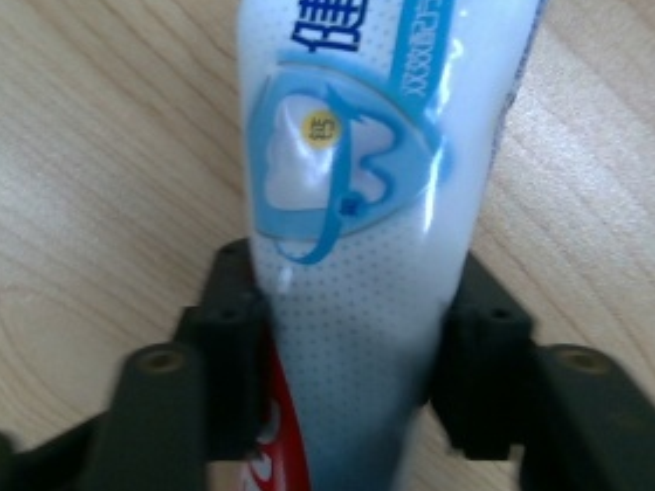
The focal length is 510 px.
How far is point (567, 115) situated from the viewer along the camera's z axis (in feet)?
0.341

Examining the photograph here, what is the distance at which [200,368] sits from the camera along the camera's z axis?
2.60 inches

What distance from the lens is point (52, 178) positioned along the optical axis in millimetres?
108

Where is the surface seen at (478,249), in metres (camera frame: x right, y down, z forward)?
(0.032, 0.001, 0.111)

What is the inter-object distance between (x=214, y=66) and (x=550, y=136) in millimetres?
69

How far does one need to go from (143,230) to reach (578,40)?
96 mm

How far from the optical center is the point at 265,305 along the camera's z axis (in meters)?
0.075

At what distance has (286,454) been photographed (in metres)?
0.076

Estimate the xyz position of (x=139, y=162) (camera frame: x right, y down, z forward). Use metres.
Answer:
(-0.041, -0.018, 0.107)

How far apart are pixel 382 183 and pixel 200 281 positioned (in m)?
0.060

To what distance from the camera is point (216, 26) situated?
10.0cm

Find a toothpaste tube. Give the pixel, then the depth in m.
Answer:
(349, 202), 0.069 m

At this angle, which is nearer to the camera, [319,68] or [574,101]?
[319,68]

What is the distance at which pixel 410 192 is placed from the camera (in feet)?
0.224

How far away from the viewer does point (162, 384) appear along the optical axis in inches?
2.45

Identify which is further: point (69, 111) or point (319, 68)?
point (69, 111)

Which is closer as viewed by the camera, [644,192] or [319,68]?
[319,68]
